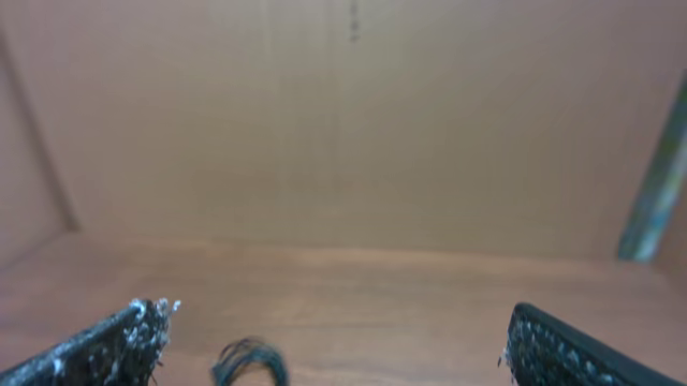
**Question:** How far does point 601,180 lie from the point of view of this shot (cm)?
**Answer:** 75.9

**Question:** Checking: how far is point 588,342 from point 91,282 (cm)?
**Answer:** 104.6

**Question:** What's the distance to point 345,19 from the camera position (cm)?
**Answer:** 70.9

